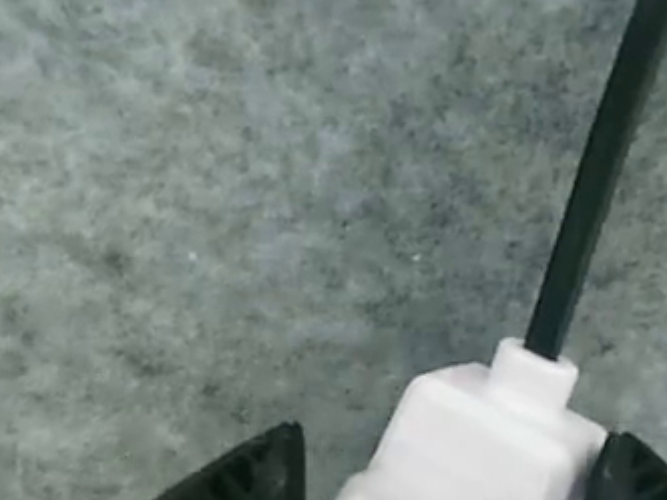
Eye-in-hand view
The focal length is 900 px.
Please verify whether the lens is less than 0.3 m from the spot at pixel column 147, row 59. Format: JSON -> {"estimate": true}
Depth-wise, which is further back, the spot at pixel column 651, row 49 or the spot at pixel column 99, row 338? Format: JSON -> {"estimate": "spot at pixel column 99, row 338"}
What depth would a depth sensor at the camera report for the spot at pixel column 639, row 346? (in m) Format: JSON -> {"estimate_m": 0.140}
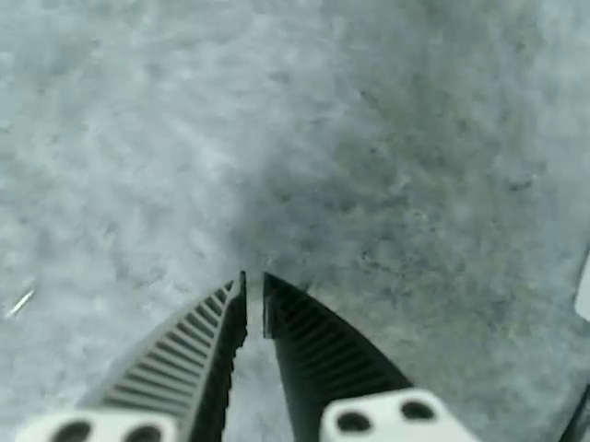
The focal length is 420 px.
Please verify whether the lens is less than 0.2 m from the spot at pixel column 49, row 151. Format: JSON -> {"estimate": true}
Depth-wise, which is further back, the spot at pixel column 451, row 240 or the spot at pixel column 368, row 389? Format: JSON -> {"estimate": "spot at pixel column 451, row 240"}
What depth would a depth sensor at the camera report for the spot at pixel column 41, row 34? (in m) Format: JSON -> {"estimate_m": 0.115}
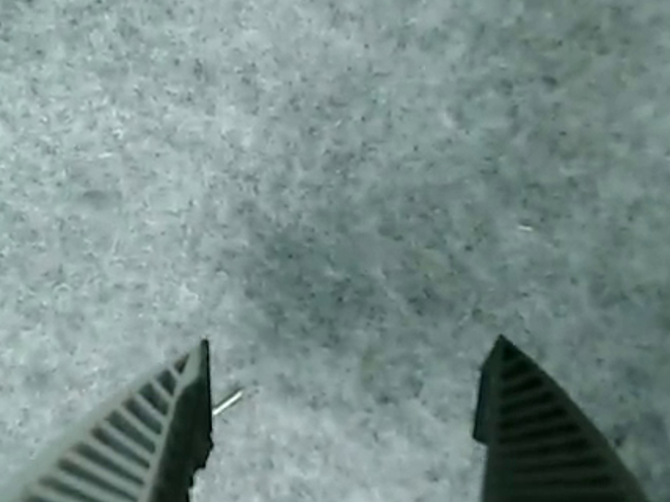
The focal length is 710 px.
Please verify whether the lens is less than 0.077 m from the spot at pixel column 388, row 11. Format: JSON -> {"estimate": false}
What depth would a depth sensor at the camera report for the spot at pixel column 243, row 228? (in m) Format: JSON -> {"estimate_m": 0.151}
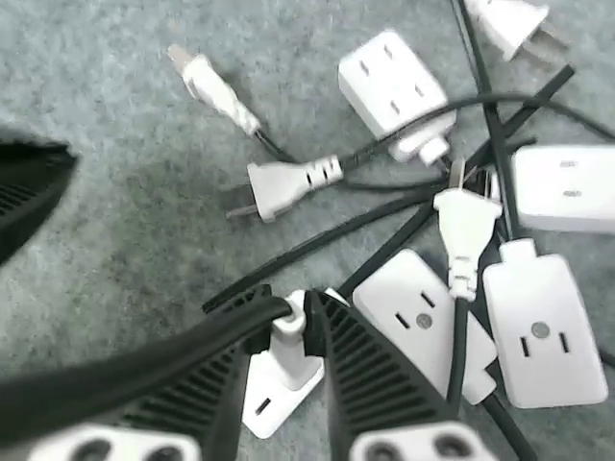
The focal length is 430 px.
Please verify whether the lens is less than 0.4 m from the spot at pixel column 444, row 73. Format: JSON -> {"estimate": true}
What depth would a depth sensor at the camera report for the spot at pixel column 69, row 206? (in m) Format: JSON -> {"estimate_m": 0.203}
